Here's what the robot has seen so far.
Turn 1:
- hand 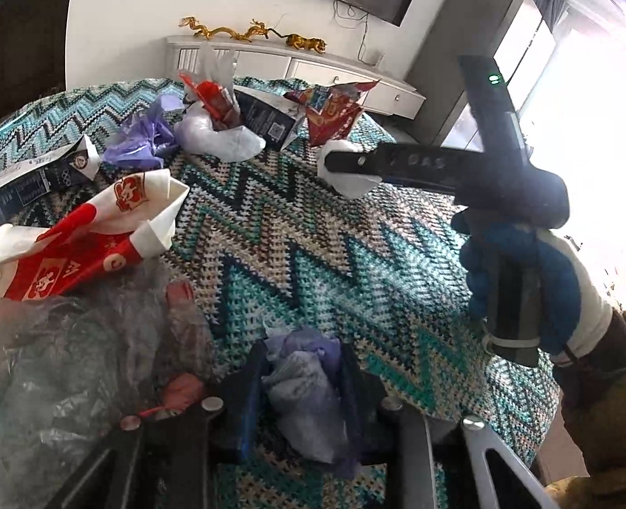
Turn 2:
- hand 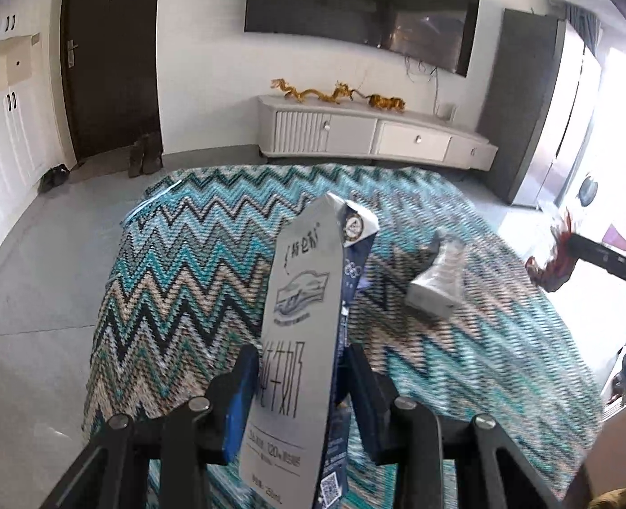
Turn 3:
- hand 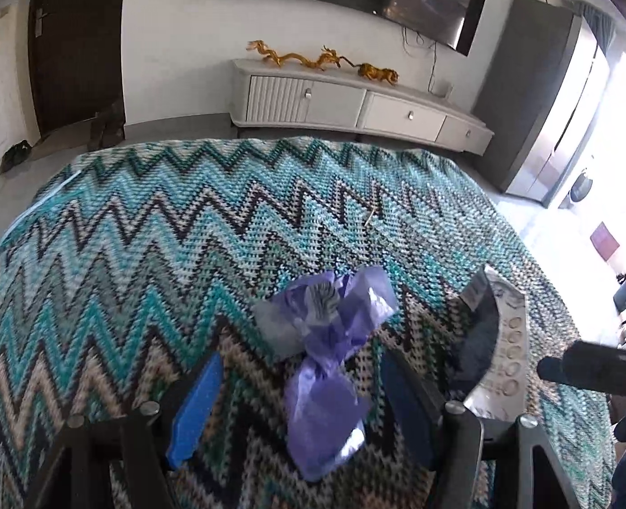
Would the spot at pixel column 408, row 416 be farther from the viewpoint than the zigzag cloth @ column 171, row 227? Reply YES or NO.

NO

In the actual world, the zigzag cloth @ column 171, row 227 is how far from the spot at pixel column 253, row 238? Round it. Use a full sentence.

The 3D distance between the zigzag cloth @ column 171, row 227 and the spot at pixel column 253, row 238 comes to 7 centimetres.

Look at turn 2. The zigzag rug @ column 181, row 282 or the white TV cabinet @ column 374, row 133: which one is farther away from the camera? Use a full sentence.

Between the zigzag rug @ column 181, row 282 and the white TV cabinet @ column 374, row 133, the object deeper in the scene is the white TV cabinet.

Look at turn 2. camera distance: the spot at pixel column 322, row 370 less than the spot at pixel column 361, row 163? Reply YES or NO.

YES

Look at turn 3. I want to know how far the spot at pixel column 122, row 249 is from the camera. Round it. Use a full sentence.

From where the picture was taken, the spot at pixel column 122, row 249 is about 17 centimetres away.

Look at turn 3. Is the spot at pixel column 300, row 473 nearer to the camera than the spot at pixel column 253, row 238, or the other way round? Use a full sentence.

Of the spot at pixel column 300, row 473 and the spot at pixel column 253, row 238, the one nearer the lens is the spot at pixel column 300, row 473.

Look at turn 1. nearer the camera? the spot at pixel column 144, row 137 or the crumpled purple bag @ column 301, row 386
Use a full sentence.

Looking at the spot at pixel column 144, row 137 and the crumpled purple bag @ column 301, row 386, the camera sits closer to the crumpled purple bag @ column 301, row 386.

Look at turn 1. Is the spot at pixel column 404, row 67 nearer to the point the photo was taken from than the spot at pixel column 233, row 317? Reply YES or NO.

NO

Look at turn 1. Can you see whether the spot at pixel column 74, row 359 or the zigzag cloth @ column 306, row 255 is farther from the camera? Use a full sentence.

Of the spot at pixel column 74, row 359 and the zigzag cloth @ column 306, row 255, the one with the larger depth is the zigzag cloth @ column 306, row 255.

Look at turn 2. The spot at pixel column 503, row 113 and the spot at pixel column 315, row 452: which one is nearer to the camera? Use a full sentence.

Of the spot at pixel column 503, row 113 and the spot at pixel column 315, row 452, the camera is closer to the spot at pixel column 315, row 452.

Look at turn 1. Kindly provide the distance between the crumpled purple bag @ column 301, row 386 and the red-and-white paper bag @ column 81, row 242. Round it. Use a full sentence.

The 3D distance between the crumpled purple bag @ column 301, row 386 and the red-and-white paper bag @ column 81, row 242 comes to 14 centimetres.

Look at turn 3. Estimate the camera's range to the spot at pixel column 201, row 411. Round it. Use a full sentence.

The camera sees the spot at pixel column 201, row 411 at a depth of 8 centimetres.

